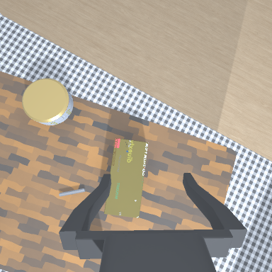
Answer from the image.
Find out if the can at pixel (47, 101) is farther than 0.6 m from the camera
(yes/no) no
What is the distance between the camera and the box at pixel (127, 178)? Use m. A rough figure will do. 0.30 m
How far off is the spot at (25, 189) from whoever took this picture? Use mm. 334 mm
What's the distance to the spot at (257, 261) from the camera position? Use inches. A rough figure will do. 13 in
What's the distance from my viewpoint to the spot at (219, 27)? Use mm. 1395 mm
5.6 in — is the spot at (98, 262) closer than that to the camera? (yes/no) no
